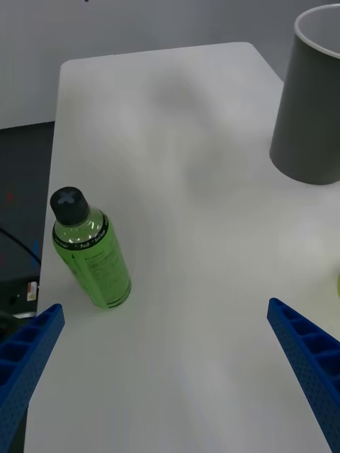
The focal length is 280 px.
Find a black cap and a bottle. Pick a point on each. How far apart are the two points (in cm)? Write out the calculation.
Black cap: pixel (69, 207), depth: about 24.2 cm
Bottle: pixel (88, 241), depth: about 26.9 cm
Offset in the image plane: about 3.3 cm
Depth offset = 26.9 - 24.2 = 2.7 cm
Straight-line distance = sqrt(offset in the image plane^2 + depth offset^2) = sqrt(3.3^2 + 2.7^2) = 4.3 cm
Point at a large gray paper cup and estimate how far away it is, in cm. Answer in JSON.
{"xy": [306, 137], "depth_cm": 45.7}
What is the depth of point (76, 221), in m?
0.254
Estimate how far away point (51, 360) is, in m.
0.356
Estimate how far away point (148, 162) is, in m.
0.574
